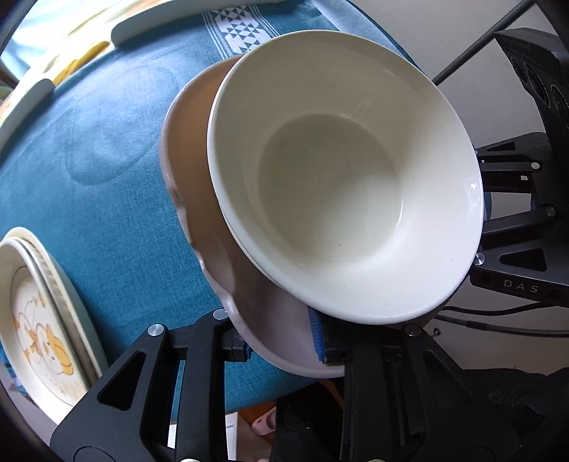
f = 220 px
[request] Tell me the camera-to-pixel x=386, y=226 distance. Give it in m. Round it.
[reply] Roughly 0.10 m.
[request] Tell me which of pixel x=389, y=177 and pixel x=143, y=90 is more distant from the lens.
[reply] Pixel x=143, y=90.
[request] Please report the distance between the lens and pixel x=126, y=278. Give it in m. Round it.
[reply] Roughly 0.12 m.
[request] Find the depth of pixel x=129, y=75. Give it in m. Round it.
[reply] Roughly 0.14 m.
